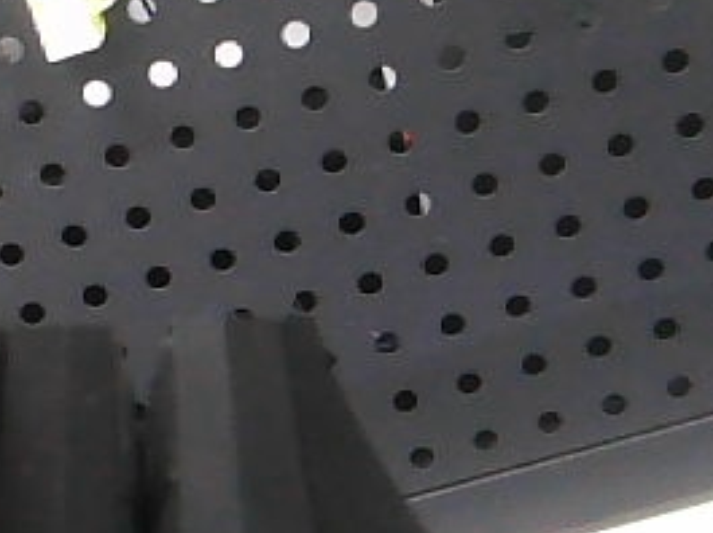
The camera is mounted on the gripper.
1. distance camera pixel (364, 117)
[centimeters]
29.9 centimeters or so.
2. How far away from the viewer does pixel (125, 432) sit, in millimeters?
Maybe 96 millimeters.
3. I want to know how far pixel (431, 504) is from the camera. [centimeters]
That's 33.8 centimeters.
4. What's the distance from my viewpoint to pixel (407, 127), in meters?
Depth: 0.301 meters.
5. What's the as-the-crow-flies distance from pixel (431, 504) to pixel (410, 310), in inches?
Estimated: 2.0 inches.
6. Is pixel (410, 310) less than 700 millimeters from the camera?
yep
